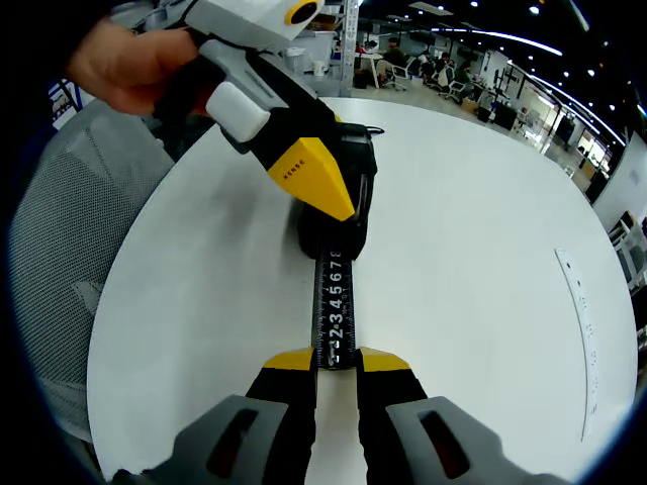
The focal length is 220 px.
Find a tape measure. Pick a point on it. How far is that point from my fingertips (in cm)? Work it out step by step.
Where the fingertips would meet: at (338, 346), depth ≈ 12.5 cm
Tape measure: at (334, 313), depth ≈ 12.2 cm
Ahead = object depth - fingertip depth = 12.2 - 12.5 = -0.3 cm
Right of the fingertips ≈ -0.3 cm
Down from the fingertips ≈ -2.3 cm
Straight-line distance = √(ahead² + right² + down²) = √((-0.3)² + (-0.3)² + (-2.3)²) = 2.3 cm
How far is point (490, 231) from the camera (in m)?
0.193
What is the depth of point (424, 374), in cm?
11.8
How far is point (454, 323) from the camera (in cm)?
13.8
